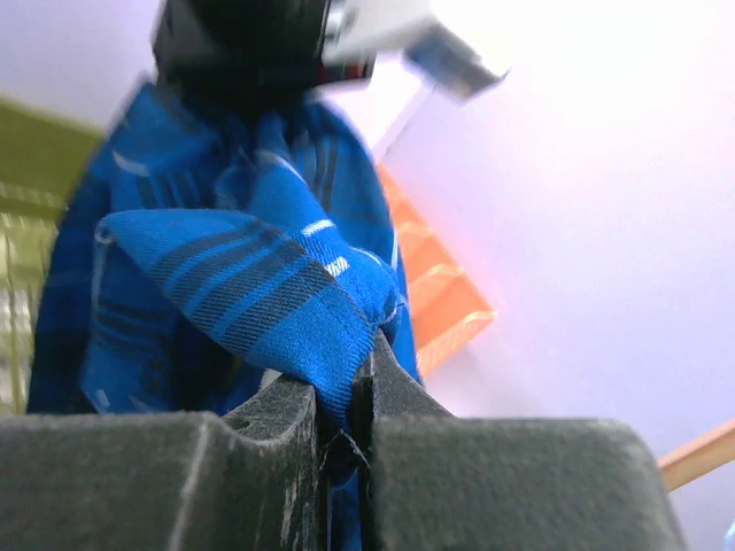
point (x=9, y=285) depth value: 47 cm
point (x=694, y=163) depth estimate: 55 cm
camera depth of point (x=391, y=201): 72 cm
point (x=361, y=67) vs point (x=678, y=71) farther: point (x=678, y=71)
